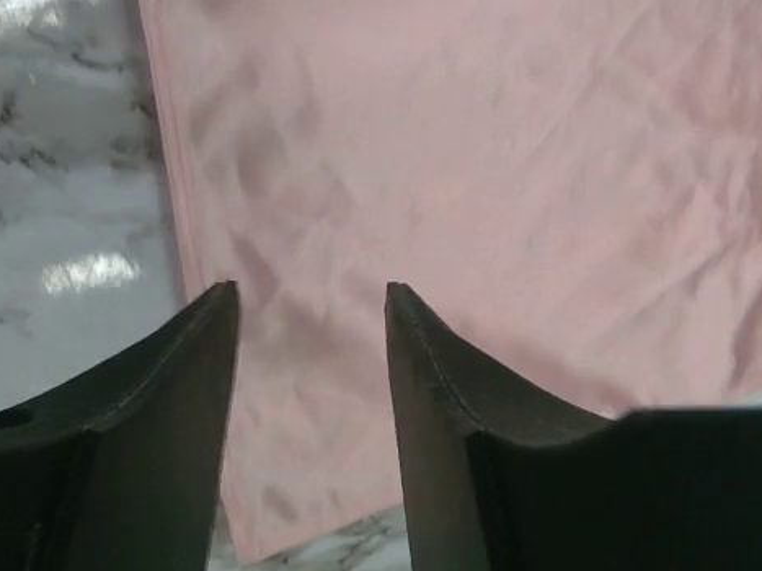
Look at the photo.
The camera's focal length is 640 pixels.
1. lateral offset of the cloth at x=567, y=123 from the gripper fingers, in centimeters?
Right 10.2 centimeters.
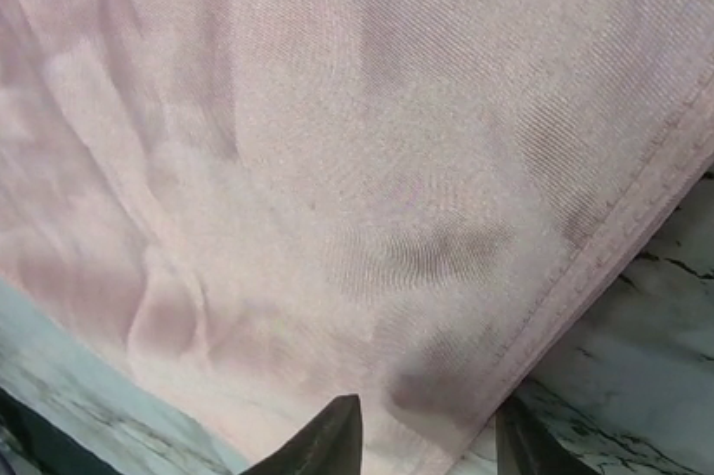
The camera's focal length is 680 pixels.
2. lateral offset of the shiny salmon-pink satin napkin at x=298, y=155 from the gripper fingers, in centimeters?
Left 2.4 centimeters.
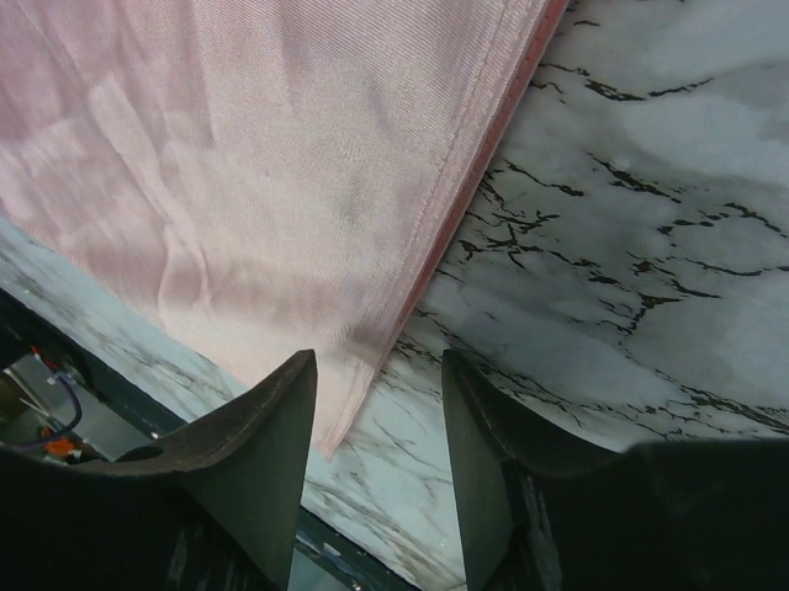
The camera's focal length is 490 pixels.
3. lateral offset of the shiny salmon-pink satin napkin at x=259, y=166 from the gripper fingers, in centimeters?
Left 3.3 centimeters.
